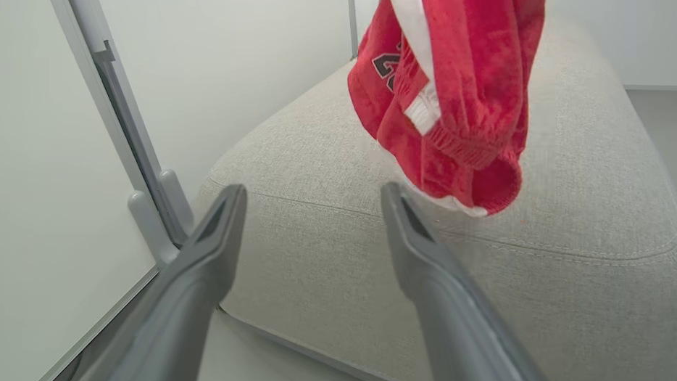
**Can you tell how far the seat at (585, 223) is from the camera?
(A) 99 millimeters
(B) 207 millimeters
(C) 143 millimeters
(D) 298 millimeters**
D

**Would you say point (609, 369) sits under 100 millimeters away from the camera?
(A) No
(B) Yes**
A

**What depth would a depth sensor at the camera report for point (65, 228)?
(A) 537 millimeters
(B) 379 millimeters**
A

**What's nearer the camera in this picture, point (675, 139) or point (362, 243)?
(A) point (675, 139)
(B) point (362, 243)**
B

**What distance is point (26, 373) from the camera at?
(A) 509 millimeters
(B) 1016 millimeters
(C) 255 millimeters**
A

